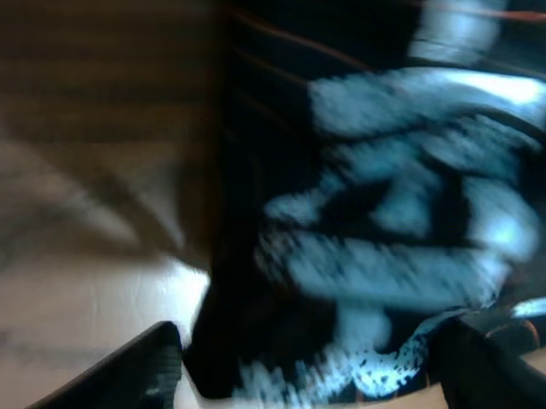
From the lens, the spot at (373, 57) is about 9 centimetres away.
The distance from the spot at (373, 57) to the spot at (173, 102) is 5 centimetres.
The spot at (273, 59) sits 9 centimetres from the camera.
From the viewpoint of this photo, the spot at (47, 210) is 10 centimetres away.
